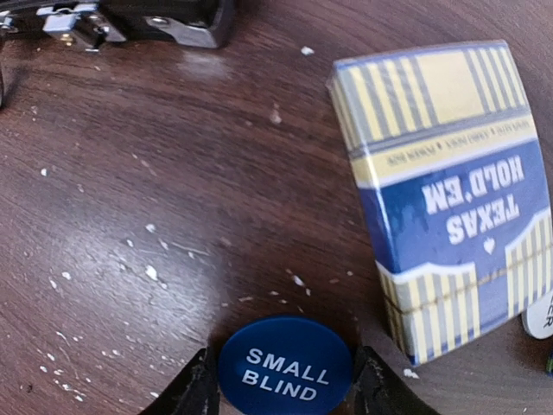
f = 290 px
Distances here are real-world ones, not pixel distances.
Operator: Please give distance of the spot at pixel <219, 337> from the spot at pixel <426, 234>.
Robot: 0.074 metres
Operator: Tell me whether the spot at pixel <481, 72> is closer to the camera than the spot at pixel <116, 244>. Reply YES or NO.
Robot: YES
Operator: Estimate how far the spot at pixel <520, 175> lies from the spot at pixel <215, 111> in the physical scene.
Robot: 0.100 metres
